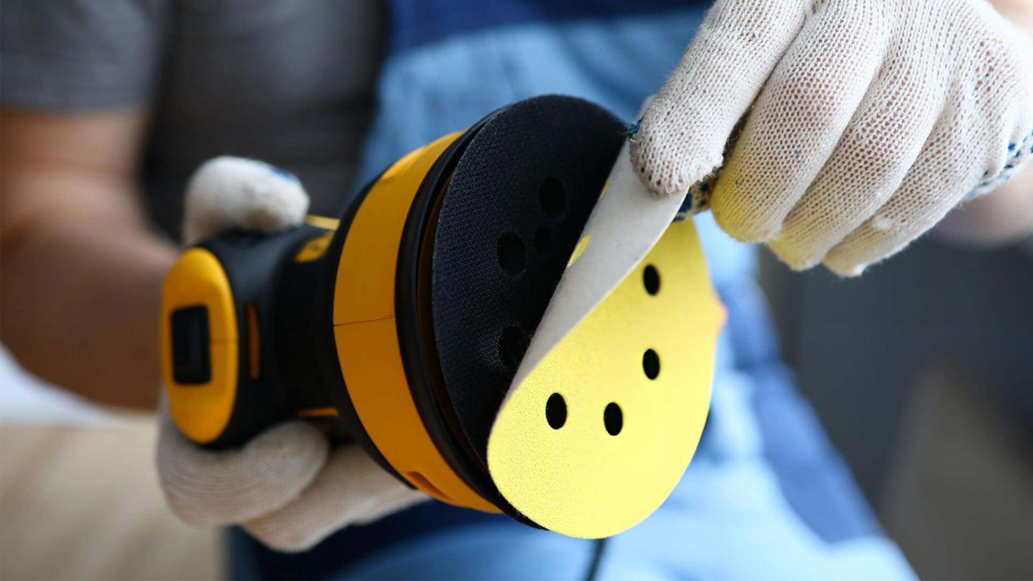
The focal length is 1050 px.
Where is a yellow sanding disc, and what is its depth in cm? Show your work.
Location: (615, 400)
Opposite edges: (540, 524), (701, 251)
Size in the image = sqrt((701 - 540)^2 + (524 - 251)^2) = 317 px
Actual size: about 9.4 cm
Depth = focal length * actual size / size in the image = 1050 * 9.4 / 317 = 31.1 cm
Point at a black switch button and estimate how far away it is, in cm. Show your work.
Location: (191, 346)
Opposite edges: (189, 307), (192, 383)
Size in the image = sqrt((192 - 189)^2 + (383 - 307)^2) = 76 px
Actual size: about 2.6 cm
Depth = focal length * actual size / size in the image = 1050 * 2.6 / 76 = 35.9 cm
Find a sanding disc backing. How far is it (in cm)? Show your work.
Location: (511, 244)
Opposite edges: (455, 418), (561, 98)
Size in the image = sqrt((561 - 455)^2 + (418 - 98)^2) = 337 px
Actual size: about 9.7 cm
Depth = focal length * actual size / size in the image = 1050 * 9.7 / 337 = 30.2 cm
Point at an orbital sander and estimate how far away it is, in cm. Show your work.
Location: (458, 331)
Opposite edges: (164, 306), (714, 347)
Size in the image = sqrt((714 - 164)^2 + (347 - 306)^2) = 552 px
Actual size: about 16.2 cm
Depth = focal length * actual size / size in the image = 1050 * 16.2 / 552 = 30.8 cm
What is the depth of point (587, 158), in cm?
33.2
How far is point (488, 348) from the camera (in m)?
0.291
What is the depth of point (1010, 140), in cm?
31.3
